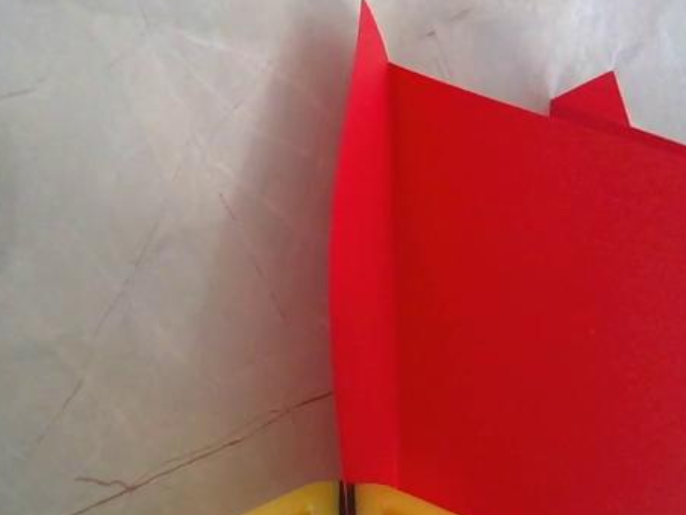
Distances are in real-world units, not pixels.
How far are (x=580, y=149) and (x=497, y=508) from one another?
6.4cm

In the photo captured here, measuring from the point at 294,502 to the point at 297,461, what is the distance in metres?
0.021

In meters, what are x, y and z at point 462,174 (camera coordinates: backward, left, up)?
(-0.103, -0.021, 0.014)

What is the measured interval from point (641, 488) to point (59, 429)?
0.093 meters

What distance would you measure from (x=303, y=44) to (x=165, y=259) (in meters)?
0.040

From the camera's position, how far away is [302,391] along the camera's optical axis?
0.330 feet

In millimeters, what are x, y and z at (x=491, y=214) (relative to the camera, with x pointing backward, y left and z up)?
(-102, -25, 7)

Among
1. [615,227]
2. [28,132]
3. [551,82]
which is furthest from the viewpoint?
[551,82]

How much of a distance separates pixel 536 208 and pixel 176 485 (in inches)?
2.88

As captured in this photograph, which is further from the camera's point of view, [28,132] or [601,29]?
[601,29]

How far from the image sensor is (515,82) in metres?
0.127

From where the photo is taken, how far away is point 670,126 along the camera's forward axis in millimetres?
169

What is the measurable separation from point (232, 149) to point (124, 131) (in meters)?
0.016

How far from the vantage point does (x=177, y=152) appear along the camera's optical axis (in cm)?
8.5

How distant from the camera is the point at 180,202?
85mm

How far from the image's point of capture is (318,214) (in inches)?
3.92

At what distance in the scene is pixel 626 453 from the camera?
9.9 centimetres

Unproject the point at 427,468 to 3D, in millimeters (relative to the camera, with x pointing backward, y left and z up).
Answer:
(-106, -16, -39)

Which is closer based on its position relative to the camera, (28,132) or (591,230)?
(28,132)

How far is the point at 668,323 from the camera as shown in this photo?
0.097 meters

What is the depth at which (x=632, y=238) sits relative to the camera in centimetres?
9.8

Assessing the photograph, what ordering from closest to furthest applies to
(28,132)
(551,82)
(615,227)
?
1. (28,132)
2. (615,227)
3. (551,82)

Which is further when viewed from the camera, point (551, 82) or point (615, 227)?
point (551, 82)
